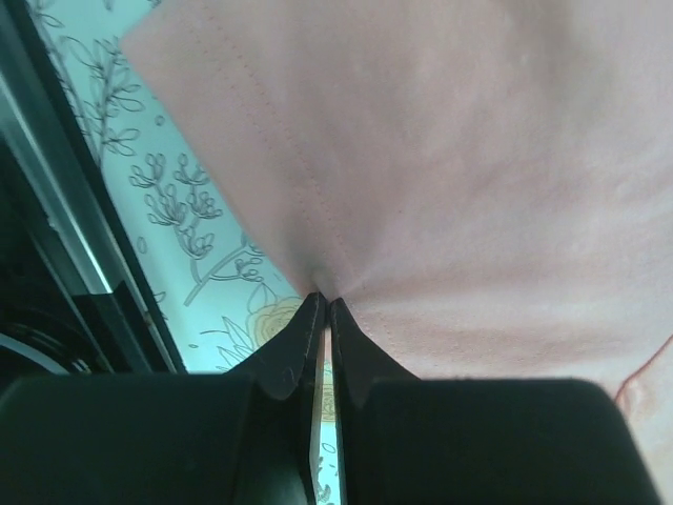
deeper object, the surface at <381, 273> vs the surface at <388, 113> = The surface at <381, 273>
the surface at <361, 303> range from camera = 0.149 meters
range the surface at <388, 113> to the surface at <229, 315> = 0.096 meters
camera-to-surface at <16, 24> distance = 0.114 meters
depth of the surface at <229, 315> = 0.161 meters
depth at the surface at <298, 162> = 0.126 meters
